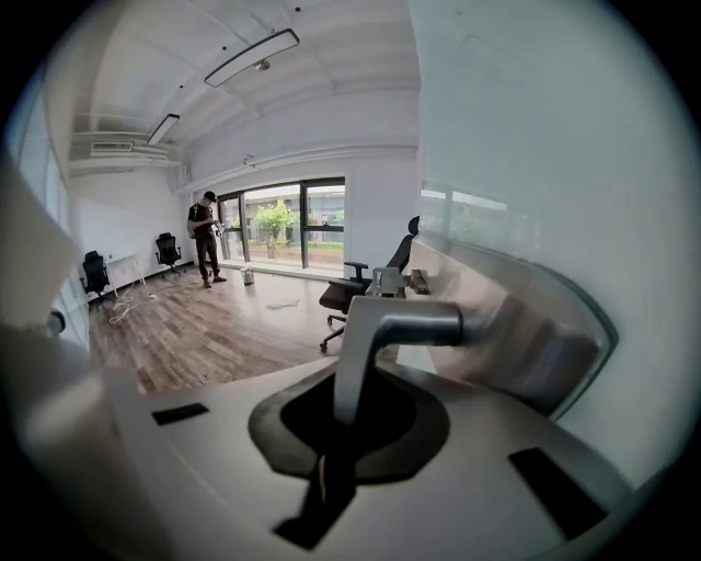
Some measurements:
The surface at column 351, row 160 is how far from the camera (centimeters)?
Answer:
About 222.2 cm.
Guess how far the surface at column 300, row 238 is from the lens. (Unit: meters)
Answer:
Approximately 3.125 m.
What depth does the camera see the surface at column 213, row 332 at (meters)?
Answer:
Close to 1.407 m.
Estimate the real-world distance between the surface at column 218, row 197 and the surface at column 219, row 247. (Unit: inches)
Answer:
The distance is about 50.7 in.
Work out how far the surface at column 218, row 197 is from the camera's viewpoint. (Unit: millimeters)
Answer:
Depth: 3323 mm.
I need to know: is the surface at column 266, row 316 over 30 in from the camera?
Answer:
yes
